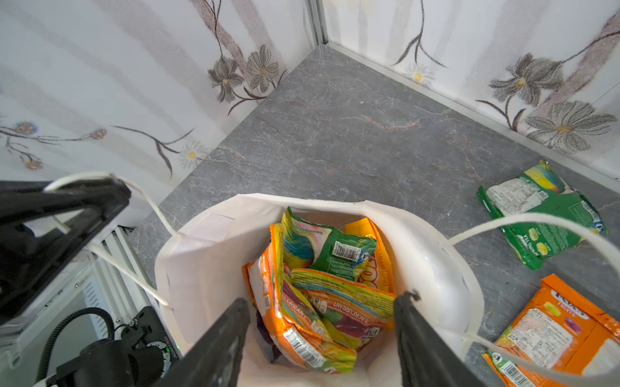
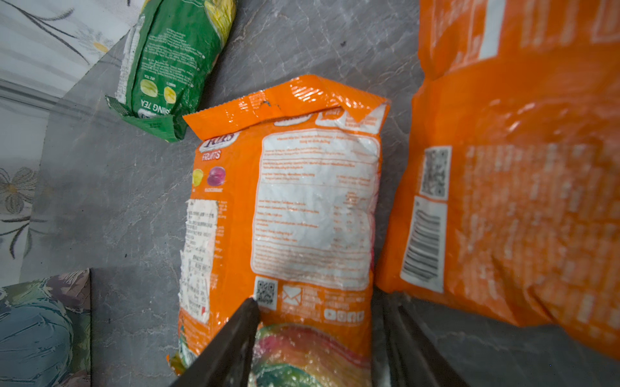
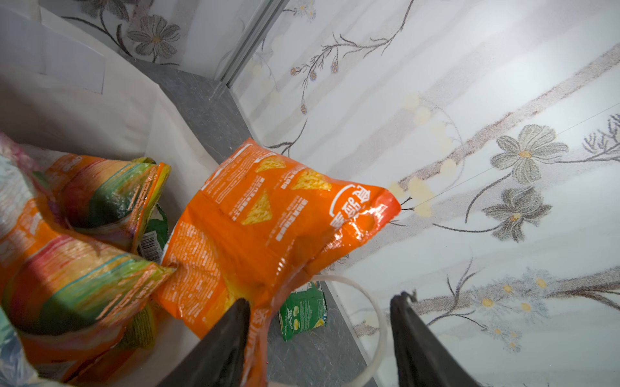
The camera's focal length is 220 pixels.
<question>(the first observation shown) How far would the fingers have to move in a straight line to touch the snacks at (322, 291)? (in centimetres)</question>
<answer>It measures 12.7 cm.</answer>
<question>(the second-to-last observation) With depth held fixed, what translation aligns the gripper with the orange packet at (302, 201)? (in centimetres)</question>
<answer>Translate 0.6 cm to the left and 3.9 cm up.</answer>
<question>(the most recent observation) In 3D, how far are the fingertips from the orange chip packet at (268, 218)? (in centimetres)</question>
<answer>That's about 5.1 cm.</answer>
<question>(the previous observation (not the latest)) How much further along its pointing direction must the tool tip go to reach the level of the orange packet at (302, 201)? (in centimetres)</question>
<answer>About 2.1 cm along the axis.</answer>
